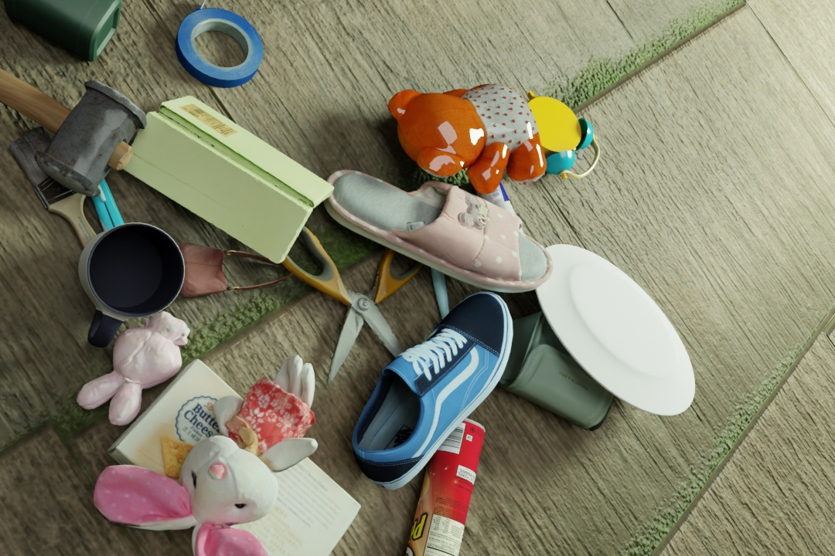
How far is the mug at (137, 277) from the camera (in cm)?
62.4
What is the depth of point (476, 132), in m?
0.785
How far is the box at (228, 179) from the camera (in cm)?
70.8
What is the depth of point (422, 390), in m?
0.666
